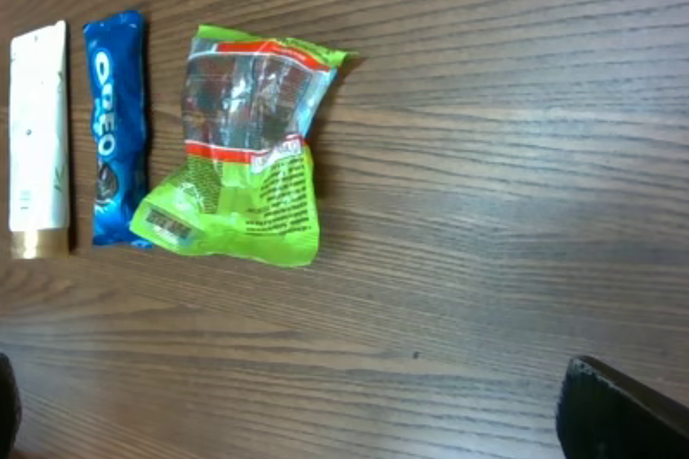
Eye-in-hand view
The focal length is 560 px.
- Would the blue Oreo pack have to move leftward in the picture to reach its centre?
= no
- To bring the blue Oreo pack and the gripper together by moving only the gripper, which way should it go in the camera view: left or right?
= left
